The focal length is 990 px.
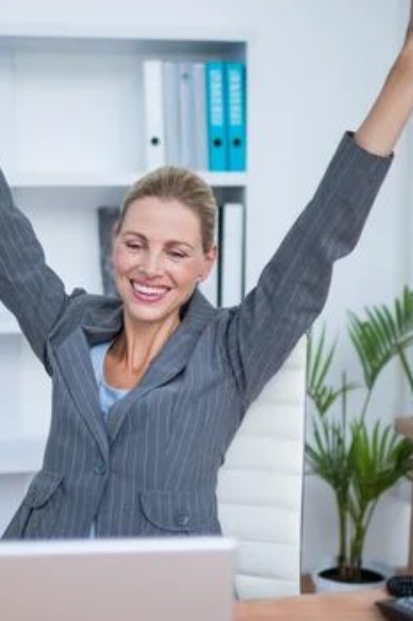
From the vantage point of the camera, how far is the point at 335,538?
3.54 metres

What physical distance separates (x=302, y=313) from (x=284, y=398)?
152 mm

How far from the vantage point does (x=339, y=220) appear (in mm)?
1523

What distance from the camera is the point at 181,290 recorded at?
1729mm

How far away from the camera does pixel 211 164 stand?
2.99 meters

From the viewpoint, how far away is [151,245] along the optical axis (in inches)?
66.9

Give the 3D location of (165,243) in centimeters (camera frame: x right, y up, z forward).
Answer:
(-7, 11, 170)

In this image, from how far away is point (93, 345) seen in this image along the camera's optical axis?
1.77 metres

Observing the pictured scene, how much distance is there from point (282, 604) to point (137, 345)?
61 centimetres

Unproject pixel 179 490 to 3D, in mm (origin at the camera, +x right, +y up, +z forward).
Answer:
(-42, -283, 1544)

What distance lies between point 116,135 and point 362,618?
2278mm

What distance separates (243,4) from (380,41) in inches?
19.1

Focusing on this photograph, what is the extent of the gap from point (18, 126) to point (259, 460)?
188 centimetres

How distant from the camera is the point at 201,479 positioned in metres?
1.58

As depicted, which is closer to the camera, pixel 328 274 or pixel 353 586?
pixel 328 274

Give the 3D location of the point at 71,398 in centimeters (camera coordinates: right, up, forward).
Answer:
(-22, -14, 159)

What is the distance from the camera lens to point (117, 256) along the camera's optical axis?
1.73 metres

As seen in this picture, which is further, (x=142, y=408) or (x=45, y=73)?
(x=45, y=73)

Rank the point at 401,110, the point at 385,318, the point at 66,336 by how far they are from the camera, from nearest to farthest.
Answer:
1. the point at 401,110
2. the point at 66,336
3. the point at 385,318

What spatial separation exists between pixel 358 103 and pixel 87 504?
88.5 inches

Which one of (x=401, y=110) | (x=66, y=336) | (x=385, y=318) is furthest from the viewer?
(x=385, y=318)

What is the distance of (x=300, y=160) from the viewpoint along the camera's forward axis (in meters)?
3.39

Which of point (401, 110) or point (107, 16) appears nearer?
point (401, 110)
